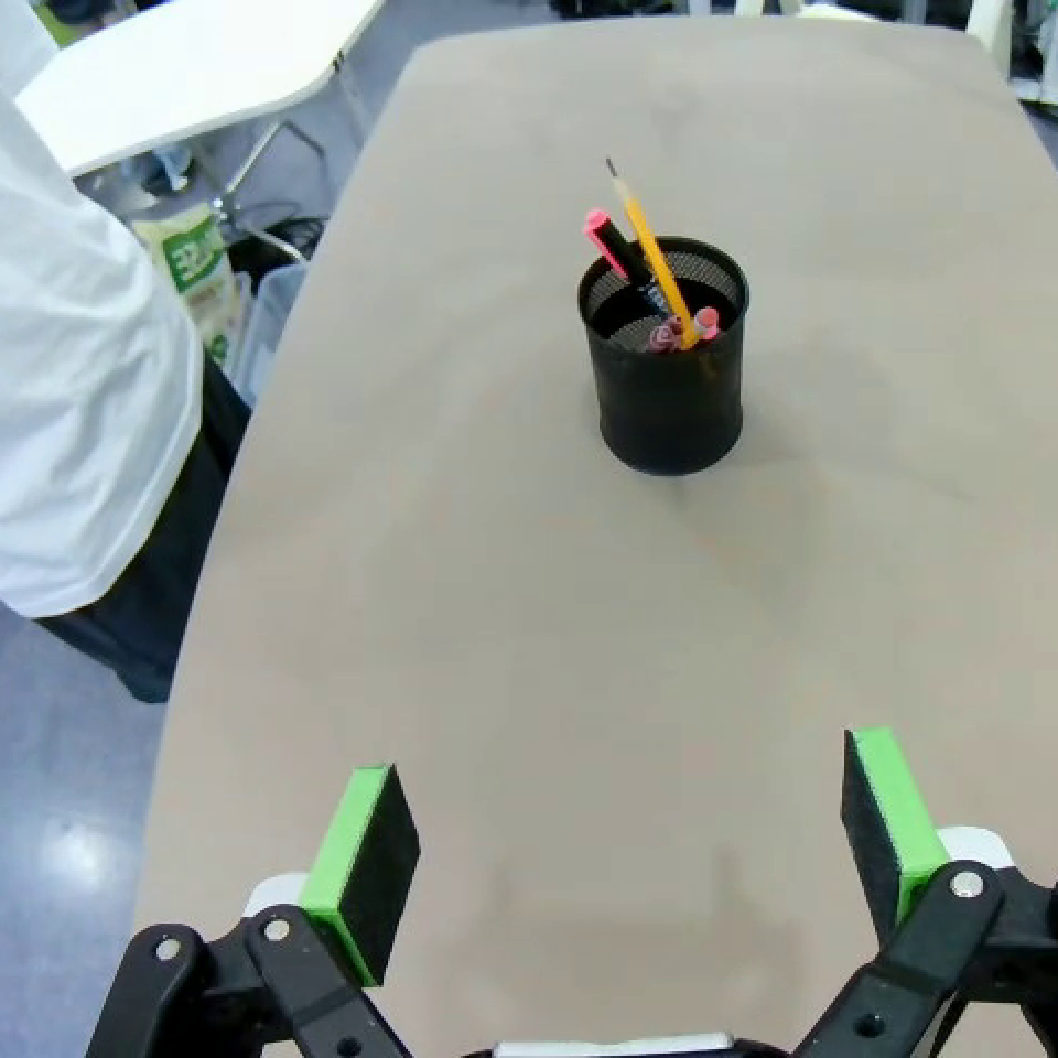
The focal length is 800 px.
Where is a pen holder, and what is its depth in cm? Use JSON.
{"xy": [671, 406], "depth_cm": 38.6}
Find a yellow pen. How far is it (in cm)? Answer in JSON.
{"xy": [657, 270], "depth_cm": 35.9}
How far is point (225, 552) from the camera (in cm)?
44.8
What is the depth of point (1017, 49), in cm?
216.6
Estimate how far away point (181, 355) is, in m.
0.622
